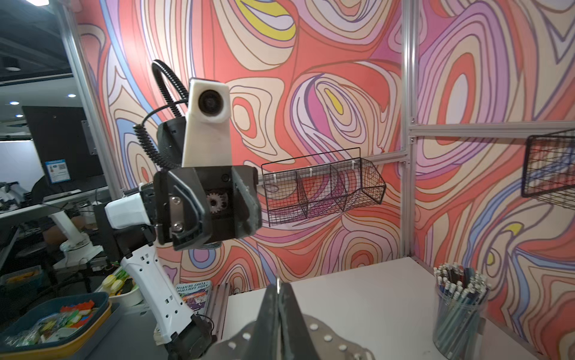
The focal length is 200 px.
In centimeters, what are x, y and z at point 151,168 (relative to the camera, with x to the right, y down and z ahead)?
(-42.1, -3.5, 67.2)

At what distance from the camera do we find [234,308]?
669 mm

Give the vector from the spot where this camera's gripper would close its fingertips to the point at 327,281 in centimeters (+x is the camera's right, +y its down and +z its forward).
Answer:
(18.0, 29.0, 62.9)

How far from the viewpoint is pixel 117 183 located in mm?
652

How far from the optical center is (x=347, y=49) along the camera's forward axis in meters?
0.669

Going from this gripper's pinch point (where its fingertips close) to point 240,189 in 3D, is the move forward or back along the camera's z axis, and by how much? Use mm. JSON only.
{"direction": "forward", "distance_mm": 86}

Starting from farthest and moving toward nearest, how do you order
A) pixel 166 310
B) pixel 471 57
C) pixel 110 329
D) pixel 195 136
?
pixel 110 329
pixel 471 57
pixel 166 310
pixel 195 136

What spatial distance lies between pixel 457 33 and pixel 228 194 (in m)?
0.736

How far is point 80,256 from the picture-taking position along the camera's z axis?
995 mm

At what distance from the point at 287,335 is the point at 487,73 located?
0.719 meters

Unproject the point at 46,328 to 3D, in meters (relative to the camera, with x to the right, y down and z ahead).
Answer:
(-0.657, 0.394, 0.570)

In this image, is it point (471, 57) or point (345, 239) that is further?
point (345, 239)

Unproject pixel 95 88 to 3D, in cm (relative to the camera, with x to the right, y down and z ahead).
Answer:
(-55.2, -25.7, 60.7)

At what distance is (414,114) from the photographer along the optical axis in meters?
0.703

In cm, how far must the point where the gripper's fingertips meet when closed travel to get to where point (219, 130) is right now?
15.4

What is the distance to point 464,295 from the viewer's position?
1.305 feet

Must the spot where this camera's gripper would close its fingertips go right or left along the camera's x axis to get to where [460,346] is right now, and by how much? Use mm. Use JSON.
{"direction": "right", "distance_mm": 392}

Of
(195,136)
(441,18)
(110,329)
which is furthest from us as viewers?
(110,329)

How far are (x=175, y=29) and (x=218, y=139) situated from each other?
0.609 metres

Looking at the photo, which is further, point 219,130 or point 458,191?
point 458,191

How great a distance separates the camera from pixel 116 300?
695 millimetres

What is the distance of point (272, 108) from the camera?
2.228ft

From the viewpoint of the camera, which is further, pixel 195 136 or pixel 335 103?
pixel 335 103

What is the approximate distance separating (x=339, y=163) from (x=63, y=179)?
3.030 feet

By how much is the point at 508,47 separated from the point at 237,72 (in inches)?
26.46

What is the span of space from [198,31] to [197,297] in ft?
2.644

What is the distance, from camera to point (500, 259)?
1.685 feet
